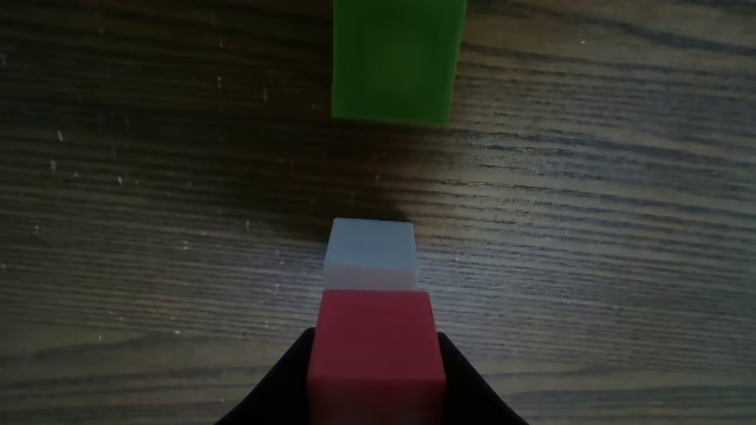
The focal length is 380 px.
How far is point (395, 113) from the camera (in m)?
0.083
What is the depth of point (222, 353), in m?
0.154
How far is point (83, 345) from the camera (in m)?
0.154
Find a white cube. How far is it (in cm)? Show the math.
Location: (372, 254)
Edges: (326, 252), (416, 256)
Size in the image = √((416 − 326)² + (256 − 252)²) = 90 px
Real size ≈ 2.5 cm
Depth = focal length × real size / size in the image = 380 × 2.5 / 90 = 10.6 cm
